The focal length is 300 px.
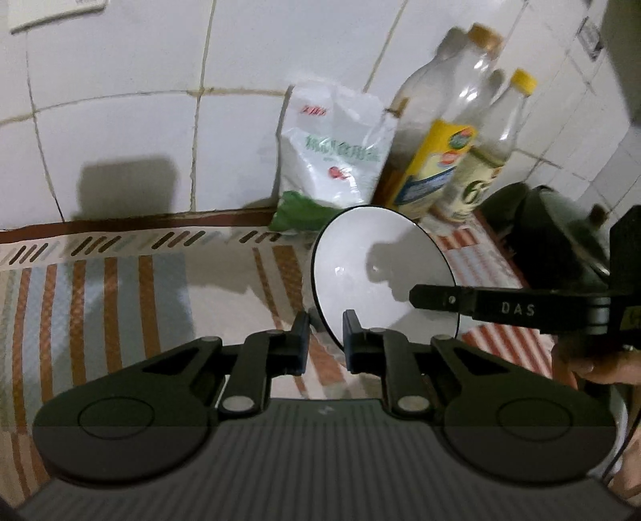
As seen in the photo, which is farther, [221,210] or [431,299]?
[221,210]

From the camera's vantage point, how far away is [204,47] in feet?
0.563

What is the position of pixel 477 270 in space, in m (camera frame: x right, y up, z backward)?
(0.217, -0.034, -0.379)

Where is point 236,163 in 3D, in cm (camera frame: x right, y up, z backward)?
(-8.4, 8.0, -27.4)

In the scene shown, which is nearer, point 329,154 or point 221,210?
point 329,154

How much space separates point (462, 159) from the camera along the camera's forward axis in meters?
0.323

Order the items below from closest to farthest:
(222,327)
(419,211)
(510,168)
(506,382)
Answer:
(506,382)
(222,327)
(419,211)
(510,168)

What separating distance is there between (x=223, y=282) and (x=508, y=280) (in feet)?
1.298

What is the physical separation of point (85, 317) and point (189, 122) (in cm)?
18.5

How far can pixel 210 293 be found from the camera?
0.240 meters

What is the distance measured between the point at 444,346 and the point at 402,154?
23.9 centimetres

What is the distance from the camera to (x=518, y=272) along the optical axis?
414 mm

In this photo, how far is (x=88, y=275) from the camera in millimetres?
203

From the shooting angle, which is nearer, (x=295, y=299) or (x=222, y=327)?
(x=222, y=327)

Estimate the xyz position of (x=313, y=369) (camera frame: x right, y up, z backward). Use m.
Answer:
(-0.008, -0.098, -0.226)

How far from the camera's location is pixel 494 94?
0.283 meters

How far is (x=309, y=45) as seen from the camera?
0.202 m

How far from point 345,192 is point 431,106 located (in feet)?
0.392

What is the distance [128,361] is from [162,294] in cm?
6.5

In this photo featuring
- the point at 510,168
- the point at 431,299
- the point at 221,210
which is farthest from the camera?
the point at 510,168

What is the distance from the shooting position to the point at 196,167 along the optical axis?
25.8cm

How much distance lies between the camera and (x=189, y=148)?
238mm

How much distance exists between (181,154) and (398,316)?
229 millimetres
